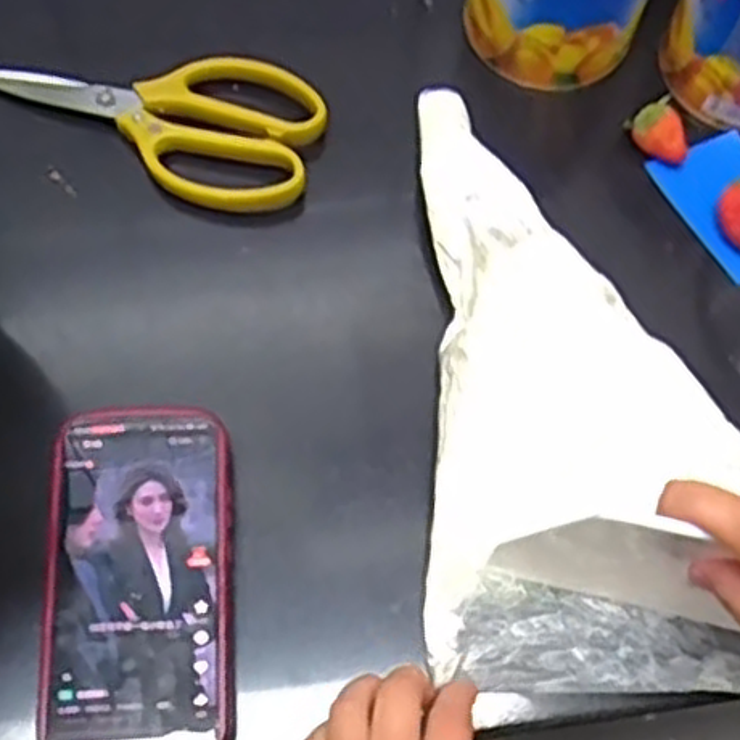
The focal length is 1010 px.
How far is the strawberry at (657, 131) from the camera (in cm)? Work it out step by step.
Edges: (665, 98), (665, 163)
True size ≈ 3.6 cm
Size in pixels = 163 - 98 = 65 px
Distance from the camera = focal length × true size / size in pixels = 1010 × 3.6 / 65 = 55.9 cm
